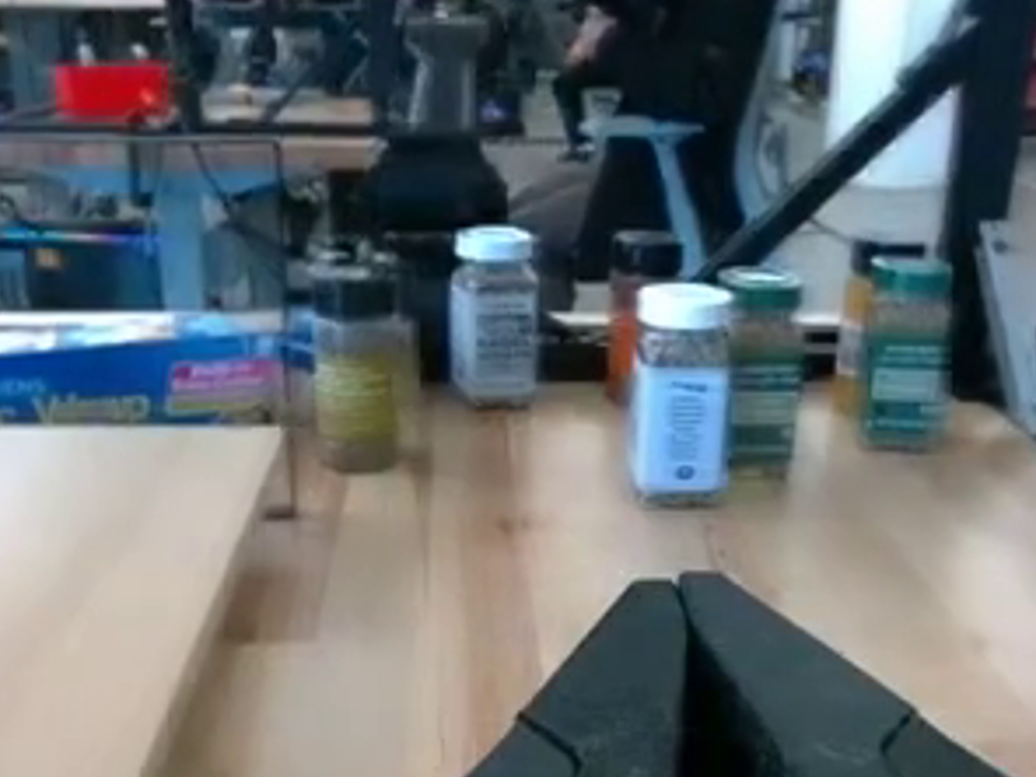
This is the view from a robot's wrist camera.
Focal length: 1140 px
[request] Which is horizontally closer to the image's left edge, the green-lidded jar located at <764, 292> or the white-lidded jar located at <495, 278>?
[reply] The white-lidded jar
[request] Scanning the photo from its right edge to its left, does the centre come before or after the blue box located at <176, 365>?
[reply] Before
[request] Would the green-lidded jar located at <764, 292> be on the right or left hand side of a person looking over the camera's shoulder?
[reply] Right
